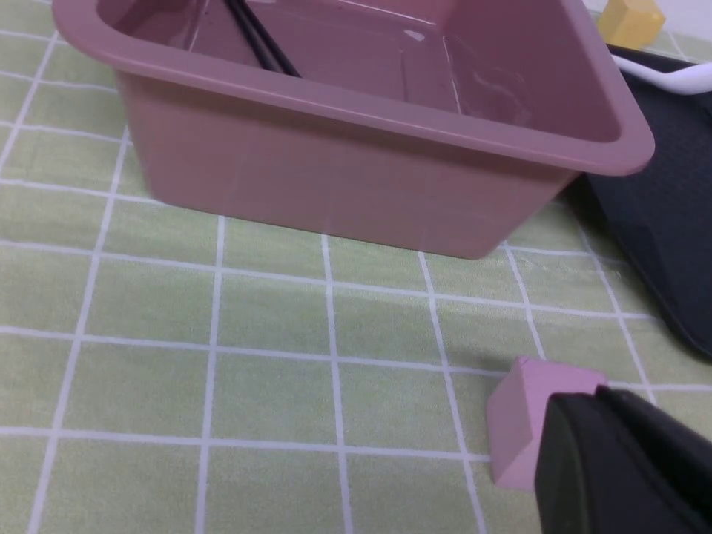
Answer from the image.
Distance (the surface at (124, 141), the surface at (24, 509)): 18 cm
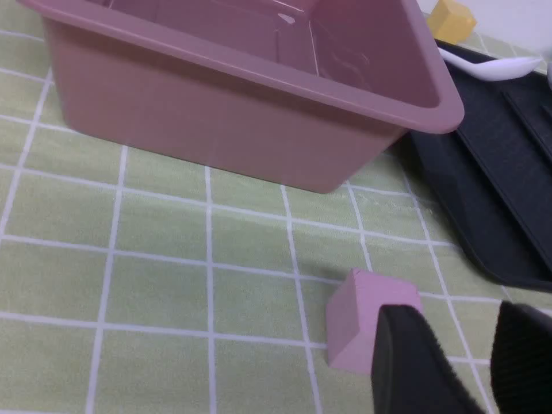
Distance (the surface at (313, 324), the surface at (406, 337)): 16 cm
